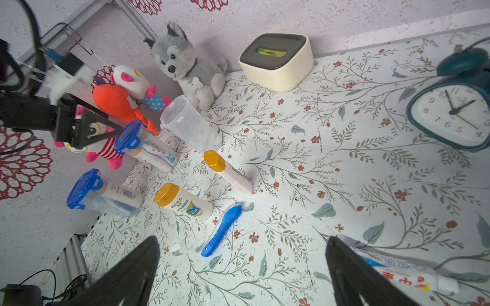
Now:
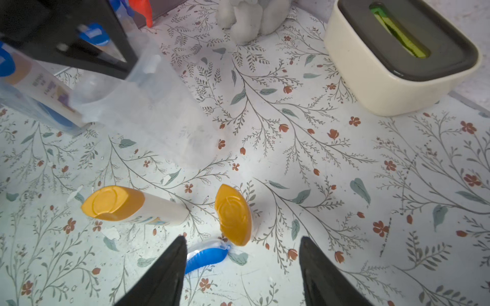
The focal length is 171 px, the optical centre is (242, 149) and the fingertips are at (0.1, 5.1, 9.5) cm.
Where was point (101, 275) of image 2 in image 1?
[178, 272]
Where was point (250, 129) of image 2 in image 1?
[229, 143]
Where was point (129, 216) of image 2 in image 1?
[173, 198]
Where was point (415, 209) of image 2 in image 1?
[329, 117]
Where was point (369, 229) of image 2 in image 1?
[310, 143]
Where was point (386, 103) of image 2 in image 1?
[286, 82]
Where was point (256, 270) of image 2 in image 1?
[261, 206]
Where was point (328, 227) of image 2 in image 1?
[289, 158]
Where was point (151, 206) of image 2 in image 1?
[184, 192]
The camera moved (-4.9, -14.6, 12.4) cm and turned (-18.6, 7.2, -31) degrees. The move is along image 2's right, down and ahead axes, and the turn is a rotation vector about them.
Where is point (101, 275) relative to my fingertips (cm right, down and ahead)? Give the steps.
Same point in image 1: (178, 272)
Lens distortion: small
Corrected for the turn = (178, 272) rotated by (18.6, -7.2, 31) degrees = (125, 159)
Parallax in y = 159 - 275 = -116 px
Pixels from centre = 159 - 149 = 10 px
Depth = (focal length * move down - pixels from centre * move ahead) / parallax = (171 * (-14.6) - 10 * 12.4) / (-116) = (-2496.6 - 124) / (-116) = -2620.6 / (-116) = 22.6 cm
Right of the camera ~ -18.7 cm
Down from the camera ~ 15.5 cm
From the fingertips = (right, down, depth) - fingertips = (-18.7, 15.5, 22.6) - (0.1, 5.1, 9.5) = (-18.8, 10.4, 13.1) cm
If I closed now, would that point be between the fingertips? no
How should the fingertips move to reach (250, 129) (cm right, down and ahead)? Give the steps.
Same point in image 1: (229, 143)
Lens distortion: small
Corrected for the turn = (229, 143) rotated by (18.6, -7.2, 31) degrees = (227, 74)
Parallax in y = 74 - 129 = -55 px
Pixels from centre = 74 - 149 = -75 px
Depth = (focal length * move down - pixels from centre * move ahead) / parallax = (171 * (-14.6) - (-75) * 12.4) / (-55) = (-2496.6 - (-930)) / (-55) = -1566.6 / (-55) = 28.5 cm
Right of the camera ~ 1.3 cm
Down from the camera ~ -3.1 cm
From the fingertips = (right, down, depth) - fingertips = (1.3, -3.1, 28.5) - (0.1, 5.1, 9.5) = (1.2, -8.2, 19.0) cm
If I closed now, would that point be between the fingertips? no
